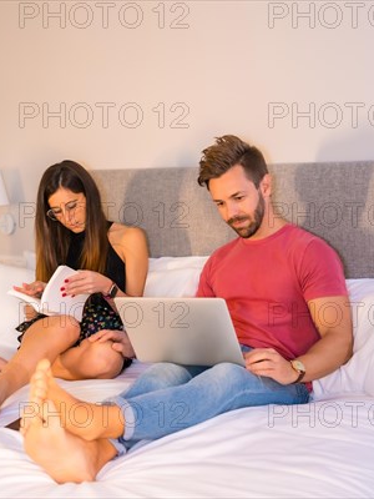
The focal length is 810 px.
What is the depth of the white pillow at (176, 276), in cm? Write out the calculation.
Opposite edges: (144, 296), (207, 256)
True size ≈ 27.5 cm
Size in pixels = √((207 − 144)² + (296 − 256)²) = 75 px
Distance = focal length × true size / size in pixels = 810 × 27.5 / 75 = 297.0 cm
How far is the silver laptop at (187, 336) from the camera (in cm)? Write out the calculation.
Opposite edges: (124, 330), (235, 330)
True size ≈ 30.4 cm
Size in pixels = 235 − 124 = 111 px
Distance = focal length × true size / size in pixels = 810 × 30.4 / 111 = 221.8 cm
